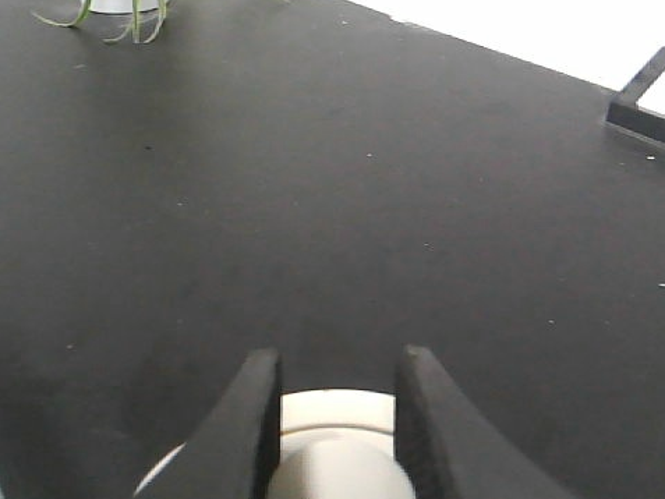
The estimated depth of the spot at pixel column 445, row 392 from the camera is 4.1 inches.
From the viewpoint of this photo, the spot at pixel column 39, row 213 is 23.5 inches away.
Between the spot at pixel column 202, row 36 and the spot at pixel column 120, row 386, the nearer to the camera turns out to be the spot at pixel column 120, row 386.
Comparing the spot at pixel column 417, row 311 with the spot at pixel column 262, row 144, the nearer to the camera is the spot at pixel column 417, row 311.
The z-distance from the camera to the spot at pixel column 11, row 230 is 22.6 inches.
Measured point to point, the spot at pixel column 262, row 144 and the spot at pixel column 202, row 36 are 15.2 inches apart.
The real-world distance between the spot at pixel column 445, row 392 and the spot at pixel column 11, row 230 is approximately 21.6 inches.
